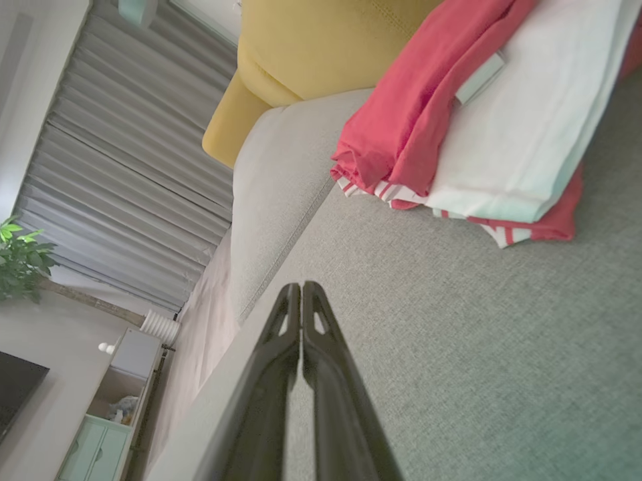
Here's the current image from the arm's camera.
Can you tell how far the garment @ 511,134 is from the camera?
roughly 0.16 meters
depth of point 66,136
roughly 3.20 meters
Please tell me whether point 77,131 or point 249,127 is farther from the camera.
point 77,131
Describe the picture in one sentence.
A gripper points over a grey sofa with red and white fabric items and yellow cushions on it, in a room with grey curtains, a plant and a cabinet.
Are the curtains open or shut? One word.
Shut
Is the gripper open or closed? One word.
Closed
